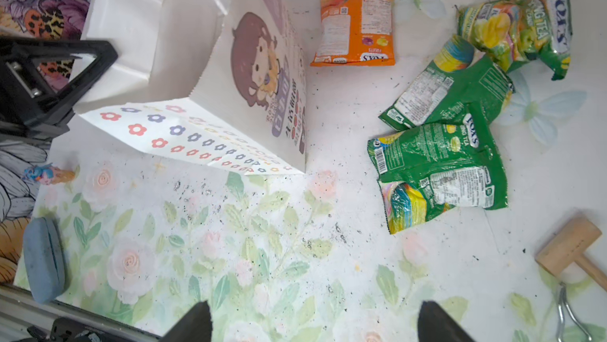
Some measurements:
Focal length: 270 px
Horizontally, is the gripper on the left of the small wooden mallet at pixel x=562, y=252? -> yes
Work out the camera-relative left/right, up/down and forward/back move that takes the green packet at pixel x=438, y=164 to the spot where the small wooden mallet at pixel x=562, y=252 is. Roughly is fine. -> right by 131 millimetres, down by 97 millimetres, back by 41 millimetres
